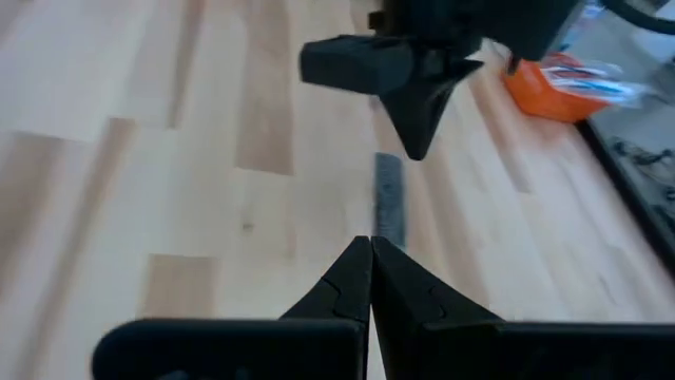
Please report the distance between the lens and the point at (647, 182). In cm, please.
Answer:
Around 273.3 cm.
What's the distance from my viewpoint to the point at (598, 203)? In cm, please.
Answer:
The point at (598, 203) sits about 46.3 cm away.
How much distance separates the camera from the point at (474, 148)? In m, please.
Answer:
Close to 0.411 m.
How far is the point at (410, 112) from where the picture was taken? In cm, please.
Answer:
Looks like 23.7 cm.
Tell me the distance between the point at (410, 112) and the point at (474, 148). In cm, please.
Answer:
I get 20.7 cm.
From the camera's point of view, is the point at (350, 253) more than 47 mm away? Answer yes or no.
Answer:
yes
